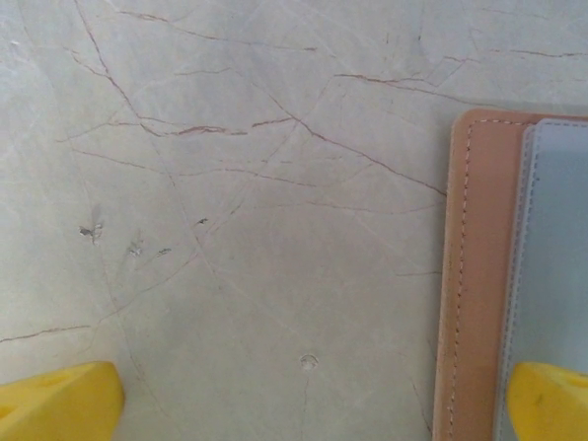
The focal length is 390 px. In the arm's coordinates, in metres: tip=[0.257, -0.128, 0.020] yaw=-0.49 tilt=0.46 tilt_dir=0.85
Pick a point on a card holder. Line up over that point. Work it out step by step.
Card holder: pixel (568, 295)
Going straight down, the gripper lands at: (311, 377)
Error right in the picture ≈ 0.063 m
Error up in the picture ≈ 0.021 m
Picture right, in the arm's axes = (cos(yaw), sin(yaw)) = (cos(-0.49), sin(-0.49)) = (0.882, -0.471)
Picture up, in the arm's axes = (-sin(yaw), cos(yaw)) = (0.471, 0.882)
Move = error right × picture right + error up × picture up = 0.063 × (0.882, -0.471) + 0.021 × (0.471, 0.882) = (0.065, -0.011) m
Target = tip + move = (0.257, -0.128) + (0.065, -0.011) = (0.322, -0.139) m
Distance to move = √(0.065² + (-0.011)²) = 0.066 m
Lined up before moving (within 0.02 m)? 0.066 ≥ 0.02, so no
